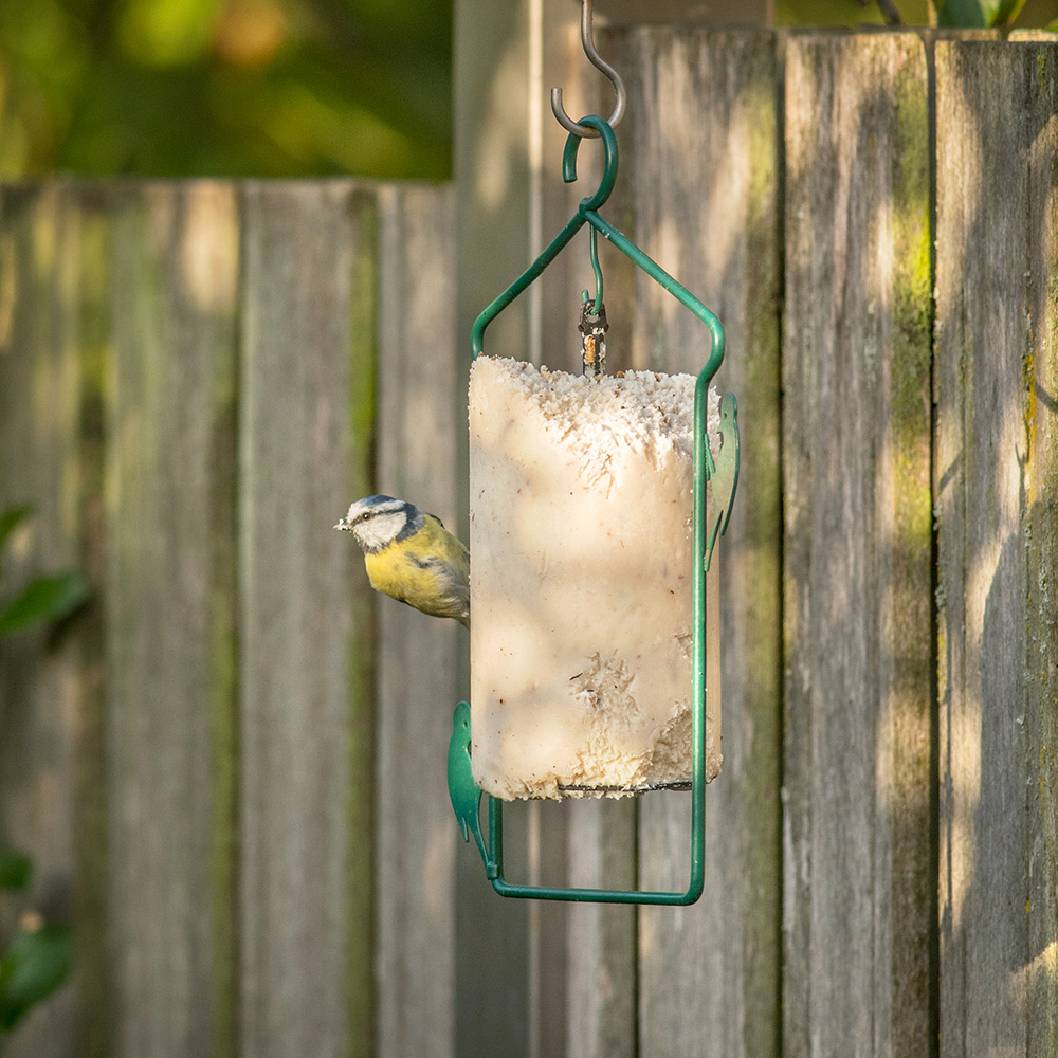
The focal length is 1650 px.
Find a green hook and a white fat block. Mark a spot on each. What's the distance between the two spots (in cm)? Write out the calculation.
Green hook: at (606, 163), depth ≈ 45.0 cm
White fat block: at (584, 582), depth ≈ 45.8 cm
Difference across the image ≈ 11.5 cm
Depth difference = 45.8 − 45.0 = 0.8 cm
Straight-line distance = √(difference across the image² + depth difference²) = √(11.5² + 0.8²) = 11.5 cm
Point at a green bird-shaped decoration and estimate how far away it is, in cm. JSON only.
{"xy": [723, 474], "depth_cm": 46.0}
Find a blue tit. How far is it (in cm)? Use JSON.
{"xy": [412, 555], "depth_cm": 53.8}
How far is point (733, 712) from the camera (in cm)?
61.4
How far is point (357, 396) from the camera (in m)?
0.705
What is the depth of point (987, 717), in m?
0.587
